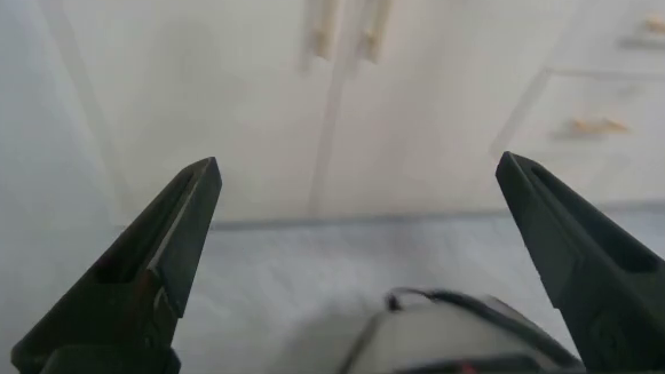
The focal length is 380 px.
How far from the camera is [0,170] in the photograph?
0.460m

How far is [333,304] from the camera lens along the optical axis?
0.937 m

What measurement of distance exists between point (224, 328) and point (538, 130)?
0.854 m

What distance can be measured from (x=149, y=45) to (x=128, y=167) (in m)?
0.266

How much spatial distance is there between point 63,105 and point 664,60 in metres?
1.146

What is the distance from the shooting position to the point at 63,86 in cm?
57.4

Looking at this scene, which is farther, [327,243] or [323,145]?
[327,243]

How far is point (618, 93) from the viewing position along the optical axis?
2.669 feet

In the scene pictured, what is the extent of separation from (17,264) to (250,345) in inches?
19.34

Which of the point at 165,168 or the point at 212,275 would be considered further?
the point at 212,275

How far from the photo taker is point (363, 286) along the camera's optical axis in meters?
0.980

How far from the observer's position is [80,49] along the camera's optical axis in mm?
541

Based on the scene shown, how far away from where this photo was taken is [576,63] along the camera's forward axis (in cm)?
72.4

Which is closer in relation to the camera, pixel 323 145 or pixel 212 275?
pixel 323 145

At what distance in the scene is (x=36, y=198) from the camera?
530mm

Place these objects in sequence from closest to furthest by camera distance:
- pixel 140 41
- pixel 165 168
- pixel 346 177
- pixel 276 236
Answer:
1. pixel 140 41
2. pixel 165 168
3. pixel 346 177
4. pixel 276 236

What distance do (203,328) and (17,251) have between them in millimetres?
439

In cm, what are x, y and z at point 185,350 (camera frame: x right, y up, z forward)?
(-31.9, -35.7, 81.1)

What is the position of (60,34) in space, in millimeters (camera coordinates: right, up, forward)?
(-386, 216, 521)

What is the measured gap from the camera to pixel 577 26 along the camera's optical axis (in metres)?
0.662

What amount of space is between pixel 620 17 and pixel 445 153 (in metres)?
0.400

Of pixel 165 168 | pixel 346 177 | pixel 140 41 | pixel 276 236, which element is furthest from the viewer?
pixel 276 236

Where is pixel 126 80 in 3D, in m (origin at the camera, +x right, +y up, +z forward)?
(-0.327, 0.169, 0.587)
